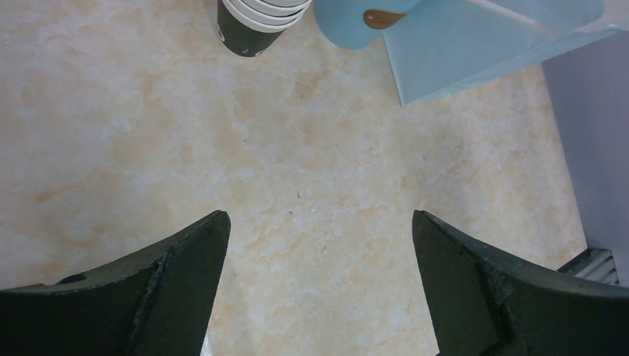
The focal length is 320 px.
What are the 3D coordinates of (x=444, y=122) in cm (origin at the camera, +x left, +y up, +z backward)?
(-21.2, 9.5, -54.3)

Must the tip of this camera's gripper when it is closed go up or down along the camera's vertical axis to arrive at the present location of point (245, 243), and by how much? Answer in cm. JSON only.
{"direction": "down", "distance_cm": 6.1}

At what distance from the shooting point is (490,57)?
35.8cm

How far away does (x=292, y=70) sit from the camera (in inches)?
17.17

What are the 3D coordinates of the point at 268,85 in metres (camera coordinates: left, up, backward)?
(0.067, 0.121, -0.421)

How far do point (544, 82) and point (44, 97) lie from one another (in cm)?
83.4

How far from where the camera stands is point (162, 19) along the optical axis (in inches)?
14.67

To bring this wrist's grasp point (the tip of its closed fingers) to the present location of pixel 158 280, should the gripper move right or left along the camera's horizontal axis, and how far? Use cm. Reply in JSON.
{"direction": "left", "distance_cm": 4.3}

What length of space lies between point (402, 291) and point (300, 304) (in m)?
0.17

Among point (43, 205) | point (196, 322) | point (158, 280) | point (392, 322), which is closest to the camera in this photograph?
point (158, 280)

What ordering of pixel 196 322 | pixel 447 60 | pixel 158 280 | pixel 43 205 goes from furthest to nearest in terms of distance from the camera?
1. pixel 447 60
2. pixel 43 205
3. pixel 196 322
4. pixel 158 280

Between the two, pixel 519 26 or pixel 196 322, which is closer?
pixel 196 322

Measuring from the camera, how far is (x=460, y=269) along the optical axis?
0.319ft

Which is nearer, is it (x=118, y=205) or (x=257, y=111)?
(x=118, y=205)

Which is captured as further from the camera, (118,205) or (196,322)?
(118,205)

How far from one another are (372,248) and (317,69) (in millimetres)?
269

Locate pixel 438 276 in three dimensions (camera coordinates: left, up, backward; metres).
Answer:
(-0.043, -0.036, -0.116)

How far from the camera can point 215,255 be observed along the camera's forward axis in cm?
13.1

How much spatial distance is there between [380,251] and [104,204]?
13.98 inches

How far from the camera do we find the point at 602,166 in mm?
679

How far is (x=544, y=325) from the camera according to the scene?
0.202ft

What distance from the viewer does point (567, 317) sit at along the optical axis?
0.06 meters

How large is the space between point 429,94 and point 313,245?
26.8cm

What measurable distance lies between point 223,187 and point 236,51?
0.17 m

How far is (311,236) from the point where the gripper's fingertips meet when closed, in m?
0.29

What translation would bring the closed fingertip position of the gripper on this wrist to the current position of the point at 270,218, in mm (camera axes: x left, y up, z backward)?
(63, -32, -261)

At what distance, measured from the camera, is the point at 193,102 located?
38.1 centimetres
